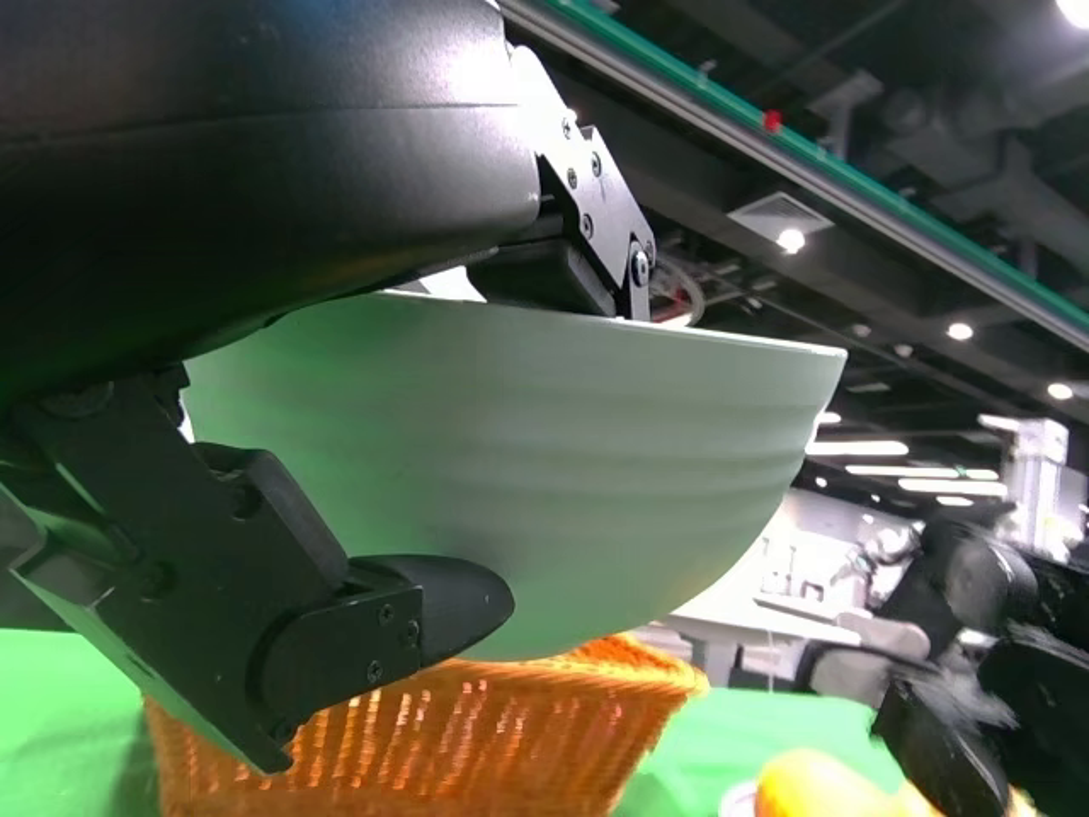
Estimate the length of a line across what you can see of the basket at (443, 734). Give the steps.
Physical span ≈ 23.7 cm
Edge pixels: (160, 789), (669, 718)
Span in pixels = √((669 − 160)² + (789 − 718)²) = 514 px
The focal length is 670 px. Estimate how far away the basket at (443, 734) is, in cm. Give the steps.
Distance = focal length × physical span / span in pixels = 670 × 23.7 / 514 = 30.9 cm
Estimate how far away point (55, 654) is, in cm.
42.4
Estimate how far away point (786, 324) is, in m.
5.13
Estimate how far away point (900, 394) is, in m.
5.68
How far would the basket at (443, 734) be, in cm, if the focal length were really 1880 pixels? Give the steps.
Distance = focal length × physical span / span in pixels = 1880 × 23.7 / 514 = 86.7 cm
